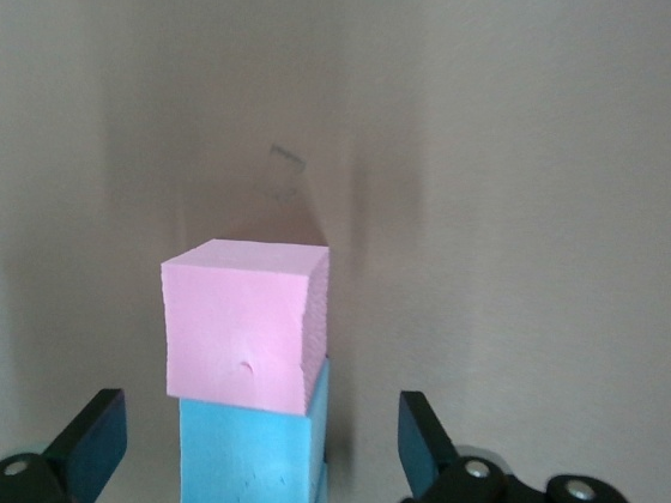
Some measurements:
Along the direction of approach, how far does the light blue block seen at column 252, row 464 lie ahead of the tips (metres)?
~0.033 metres
Still short of the pink block seen at column 246, row 302 after the jaws advance 0.012 metres straight ahead?
yes
Gripper aimed at the light blue block seen at column 252, row 464, within 0.02 metres?
no
In the image from the wrist camera, what shift lines the gripper up on the pink block seen at column 246, row 302 (metres)?
left: 0.008 metres, up: 0.036 metres
